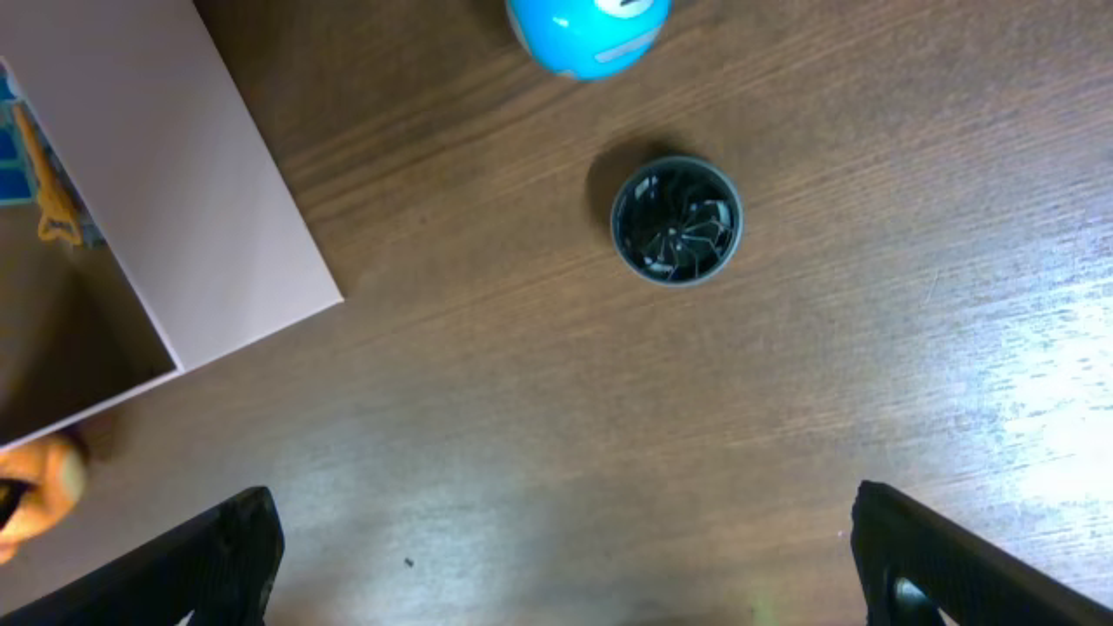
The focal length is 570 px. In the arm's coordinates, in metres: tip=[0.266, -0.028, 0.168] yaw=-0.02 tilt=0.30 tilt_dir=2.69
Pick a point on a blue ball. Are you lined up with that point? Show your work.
Blue ball: at (585, 37)
Spot straight below the gripper: (654, 284)
Offset right in the image ≈ -0.026 m
Offset up in the image ≈ 0.094 m
Image right, in the arm's axes = (cos(yaw), sin(yaw)) = (cos(-0.02), sin(-0.02)) = (1.000, -0.020)
Image up, in the arm's axes = (-sin(yaw), cos(yaw)) = (0.020, 1.000)
Move = offset right × image right + offset up × image up = -0.026 × (1.000, -0.020) + 0.094 × (0.020, 1.000) = (-0.024, 0.095) m
Target = tip + move = (0.266, -0.028) + (-0.024, 0.095) = (0.242, 0.067) m
Length of the move = √((-0.024)² + 0.095²) = 0.098 m
Lined up (within 0.02 m)? 0.098 ≥ 0.02, so no
